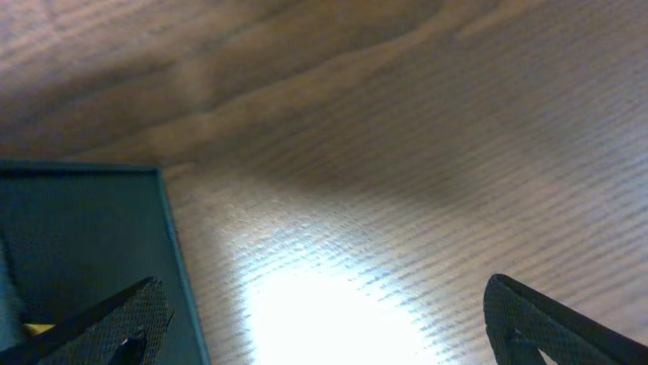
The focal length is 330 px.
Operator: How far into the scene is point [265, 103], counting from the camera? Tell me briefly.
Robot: The depth is 156 millimetres.
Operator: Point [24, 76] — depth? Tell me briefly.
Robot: It's about 155 millimetres away.
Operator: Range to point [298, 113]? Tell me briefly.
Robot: It's about 156 millimetres away.
